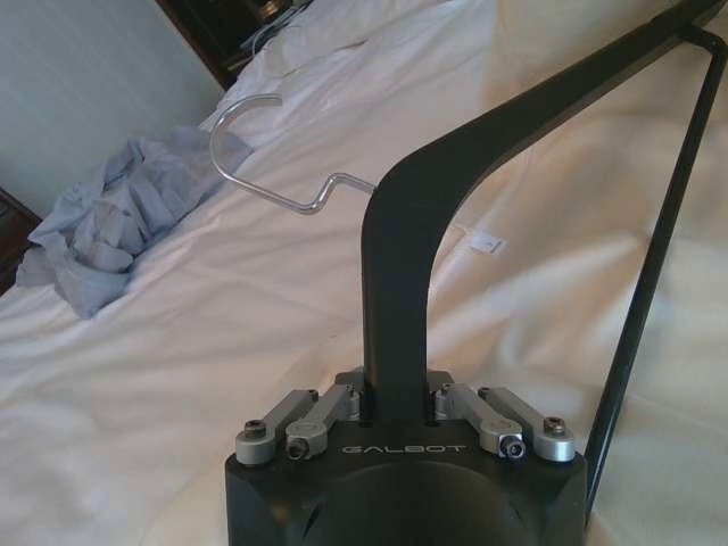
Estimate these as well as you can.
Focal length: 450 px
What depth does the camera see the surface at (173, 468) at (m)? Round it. 0.31 metres
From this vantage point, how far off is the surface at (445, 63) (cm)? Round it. 57 centimetres
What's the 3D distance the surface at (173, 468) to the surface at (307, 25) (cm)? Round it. 112 centimetres
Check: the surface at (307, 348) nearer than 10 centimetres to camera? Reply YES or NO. NO
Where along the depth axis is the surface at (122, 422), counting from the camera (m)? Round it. 0.38 metres
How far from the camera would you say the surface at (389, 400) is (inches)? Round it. 7 inches
